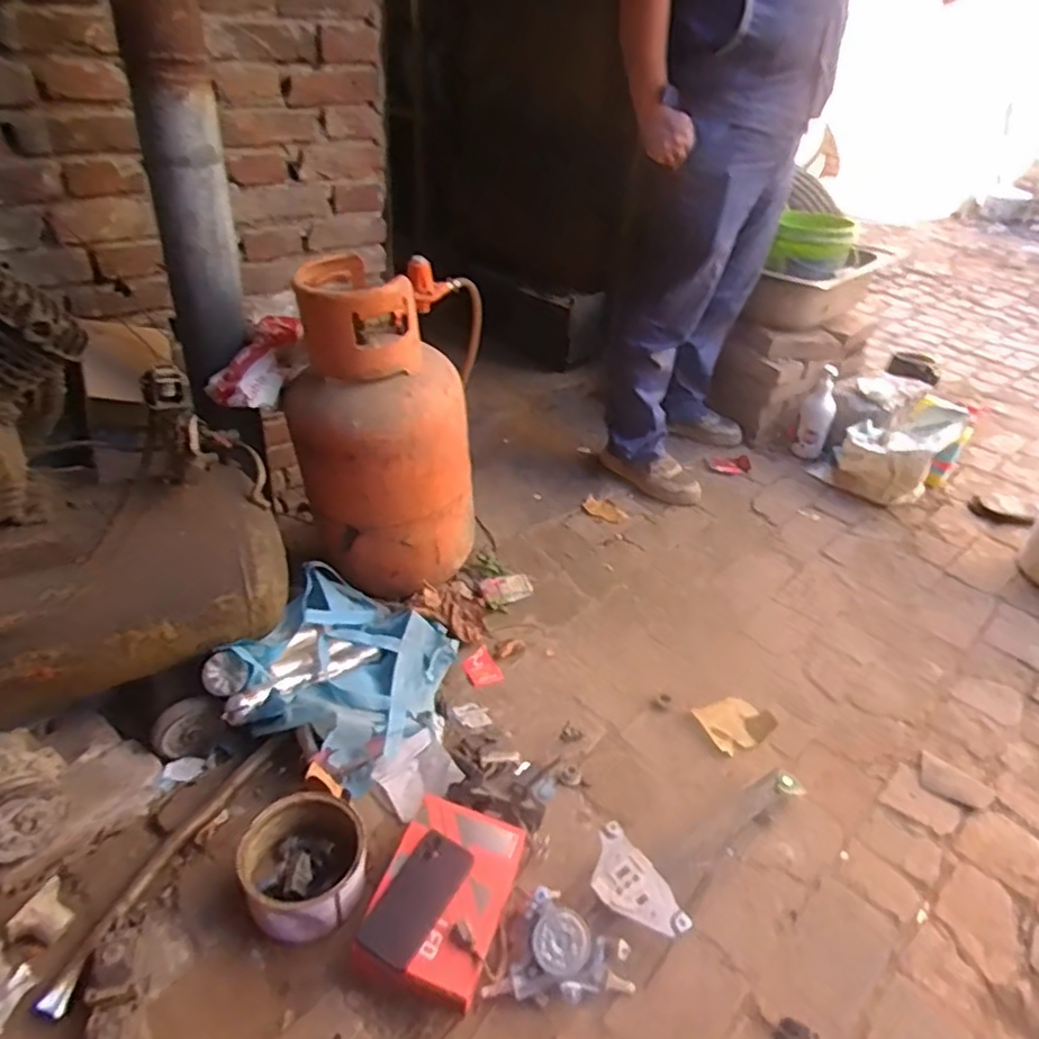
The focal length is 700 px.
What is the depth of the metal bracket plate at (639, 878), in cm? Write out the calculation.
Edges: (599, 831), (687, 932)
Actual span parallel to the image plane: about 18.2 cm
Apparent span = sqrt((687 - 599)^2 + (932 - 831)^2) = 134 px
Distance from the camera = focal length * actual span / apparent span = 700 * 18.2 / 134 = 95.1 cm
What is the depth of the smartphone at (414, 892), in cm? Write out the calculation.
Edges: (452, 841), (374, 958)
Actual span parallel to the image plane: about 18.0 cm
Apparent span = sqrt((452 - 374)^2 + (958 - 841)^2) = 141 px
Distance from the camera = focal length * actual span / apparent span = 700 * 18.0 / 141 = 89.4 cm
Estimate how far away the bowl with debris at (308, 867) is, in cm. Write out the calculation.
Edges: (301, 791), (301, 944)
Actual span parallel to the image plane: about 20.6 cm
Apparent span = 944 - 791 = 153 px
Distance from the camera = focal length * actual span / apparent span = 700 * 20.6 / 153 = 94.2 cm
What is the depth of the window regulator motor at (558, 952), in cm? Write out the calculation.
Edges: (481, 989), (635, 989)
Actual span parallel to the image plane: about 19.4 cm
Apparent span = 635 - 481 = 154 px
Distance from the camera = focal length * actual span / apparent span = 700 * 19.4 / 154 = 88.2 cm
